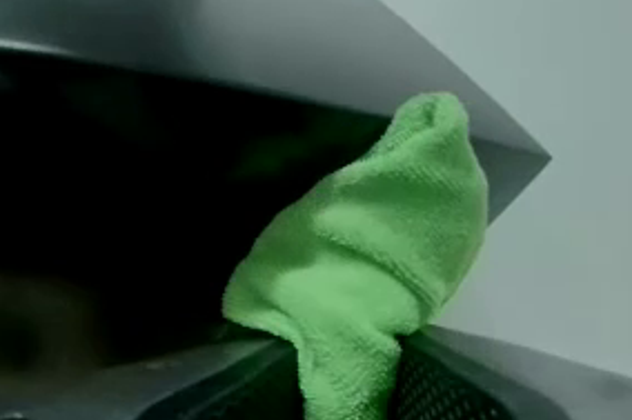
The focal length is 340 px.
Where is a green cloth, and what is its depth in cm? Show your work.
Location: (363, 261)
Endpoints: (250, 251), (416, 328)
Span in pixels = √((416 − 250)² + (328 − 251)²) = 183 px
Actual span ≈ 5.3 cm
Distance from the camera = focal length × actual span / span in pixels = 340 × 5.3 / 183 = 9.8 cm
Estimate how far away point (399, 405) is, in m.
0.090
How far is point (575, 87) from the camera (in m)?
0.367
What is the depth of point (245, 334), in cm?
8.9
